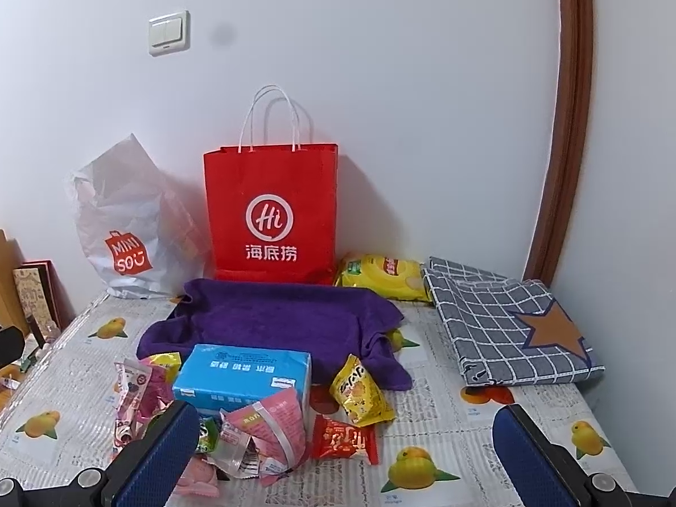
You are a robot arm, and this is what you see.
How about the yellow snack packet near column 354, row 386, does it exceed 20 millimetres across? Return a boolean.
Answer:
True
Tell me how far it is between the red snack wrapper near column 334, row 438 and the pink ridged packet near column 275, row 422.
Answer:
72 millimetres.
What distance separates the yellow snack packet near column 354, row 386 from the blue tissue pack near column 218, row 379?
Answer:
156 millimetres.
How long would the yellow snack packet near column 354, row 386 be if I held it up to a ruler?
Answer:
76 millimetres.
